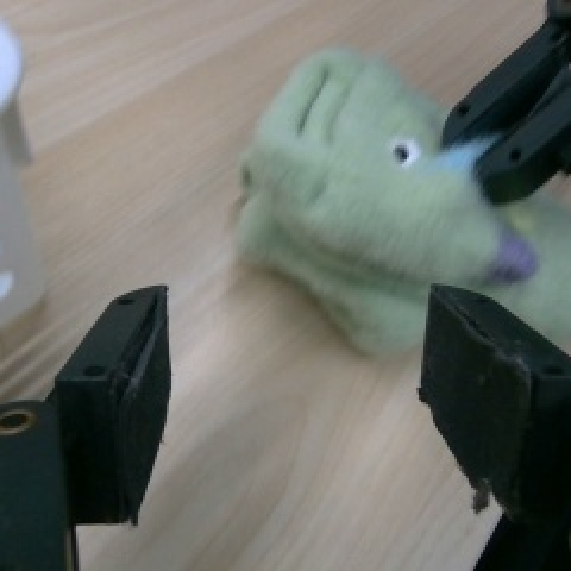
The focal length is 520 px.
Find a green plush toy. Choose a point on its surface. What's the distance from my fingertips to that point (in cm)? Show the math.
Where the fingertips would meet: at (301, 320), depth ≈ 11.4 cm
Green plush toy: at (369, 220), depth ≈ 12.8 cm
Forward = object depth − fingertip depth = 12.8 − 11.4 = 1.4 cm
Right of the fingertips ≈ 1.8 cm
Down from the fingertips ≈ -2.4 cm
Distance = √(forward² + right² + down²) = √(1.4² + 1.8² + (-2.4)²) = 3.3 cm
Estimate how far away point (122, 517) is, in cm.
7.1
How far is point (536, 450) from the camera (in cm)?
6.9
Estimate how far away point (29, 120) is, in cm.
19.4
